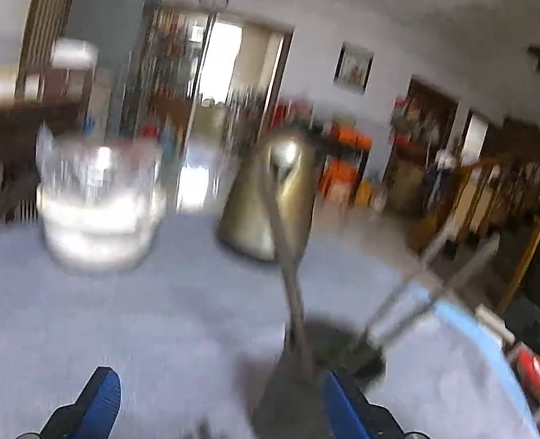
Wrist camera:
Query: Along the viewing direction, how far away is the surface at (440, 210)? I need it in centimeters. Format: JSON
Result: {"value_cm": 302.4}
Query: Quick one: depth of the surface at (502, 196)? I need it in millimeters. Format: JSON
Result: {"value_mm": 2979}
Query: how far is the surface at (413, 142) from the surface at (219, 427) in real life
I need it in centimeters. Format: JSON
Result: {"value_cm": 528.2}
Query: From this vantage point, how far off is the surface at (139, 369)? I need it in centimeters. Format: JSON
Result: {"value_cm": 28.4}
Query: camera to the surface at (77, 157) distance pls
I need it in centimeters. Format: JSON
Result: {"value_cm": 36.6}
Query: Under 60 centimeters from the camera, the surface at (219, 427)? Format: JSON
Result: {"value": true}
